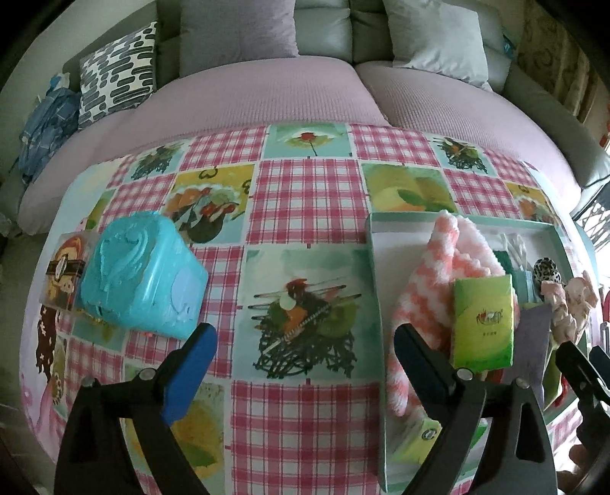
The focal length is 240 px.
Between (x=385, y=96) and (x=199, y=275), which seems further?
(x=385, y=96)

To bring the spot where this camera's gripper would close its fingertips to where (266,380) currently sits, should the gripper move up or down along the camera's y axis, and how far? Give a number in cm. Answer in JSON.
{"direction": "down", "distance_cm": 5.9}

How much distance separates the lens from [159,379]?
0.213 ft

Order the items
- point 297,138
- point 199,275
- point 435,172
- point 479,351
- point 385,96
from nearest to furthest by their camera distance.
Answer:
1. point 479,351
2. point 199,275
3. point 435,172
4. point 297,138
5. point 385,96

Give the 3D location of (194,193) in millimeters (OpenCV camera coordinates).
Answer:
(-137, -86, 260)

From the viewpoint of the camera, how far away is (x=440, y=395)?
62 millimetres

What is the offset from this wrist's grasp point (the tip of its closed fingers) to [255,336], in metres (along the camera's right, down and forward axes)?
(-0.040, 0.026, 0.053)

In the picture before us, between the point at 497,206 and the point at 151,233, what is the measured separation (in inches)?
15.23

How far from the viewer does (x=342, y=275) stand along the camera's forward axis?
20.5cm

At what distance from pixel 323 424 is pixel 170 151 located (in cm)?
42.1

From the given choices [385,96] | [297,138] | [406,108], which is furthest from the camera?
[385,96]

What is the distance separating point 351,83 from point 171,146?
0.43 metres

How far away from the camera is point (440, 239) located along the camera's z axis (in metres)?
0.14

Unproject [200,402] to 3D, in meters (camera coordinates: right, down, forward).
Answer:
(-0.087, 0.119, 0.157)

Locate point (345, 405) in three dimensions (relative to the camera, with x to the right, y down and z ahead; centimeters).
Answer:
(3.2, 11.1, 15.5)

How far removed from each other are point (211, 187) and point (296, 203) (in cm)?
11.3

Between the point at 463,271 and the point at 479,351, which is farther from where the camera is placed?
the point at 463,271

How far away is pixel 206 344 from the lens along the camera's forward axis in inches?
3.85

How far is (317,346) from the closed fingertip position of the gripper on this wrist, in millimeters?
59

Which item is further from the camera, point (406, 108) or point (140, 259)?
point (406, 108)

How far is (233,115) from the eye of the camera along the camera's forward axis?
359mm

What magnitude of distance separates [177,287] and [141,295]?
1.44 inches

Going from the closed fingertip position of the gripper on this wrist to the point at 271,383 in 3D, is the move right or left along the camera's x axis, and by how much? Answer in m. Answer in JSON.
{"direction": "left", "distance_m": 0.025}

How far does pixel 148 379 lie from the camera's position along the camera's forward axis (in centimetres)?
6.4

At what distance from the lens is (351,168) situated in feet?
0.87

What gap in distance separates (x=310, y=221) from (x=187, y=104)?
47.5cm

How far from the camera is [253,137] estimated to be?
0.998 feet
